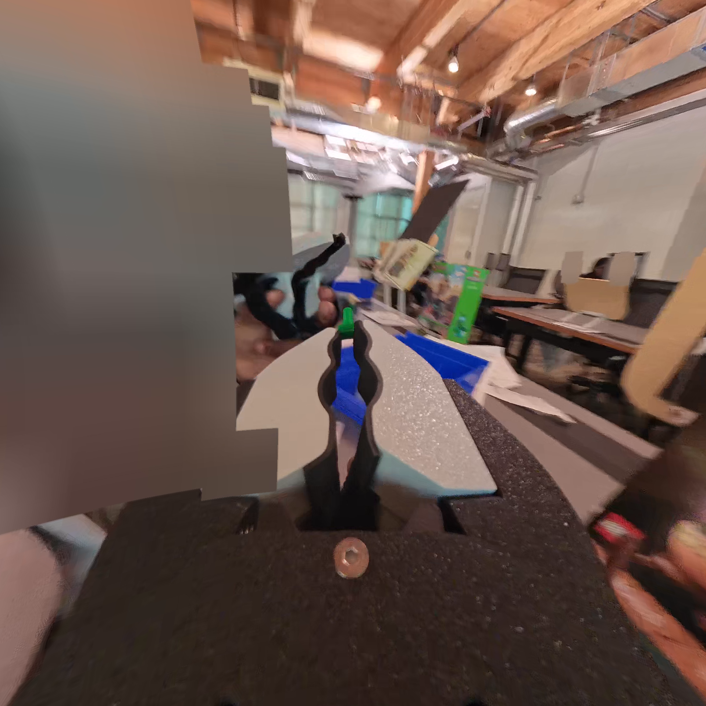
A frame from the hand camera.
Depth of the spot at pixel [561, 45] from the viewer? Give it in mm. Close to 2939 mm.
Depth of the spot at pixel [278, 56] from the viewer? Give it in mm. Close to 3834 mm.
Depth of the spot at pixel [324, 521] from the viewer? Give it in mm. Close to 333 mm.
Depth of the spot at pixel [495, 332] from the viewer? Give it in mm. Close to 2748 mm.
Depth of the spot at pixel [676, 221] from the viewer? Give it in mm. Close to 3578 mm.
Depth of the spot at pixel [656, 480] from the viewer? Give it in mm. Close to 271 mm.
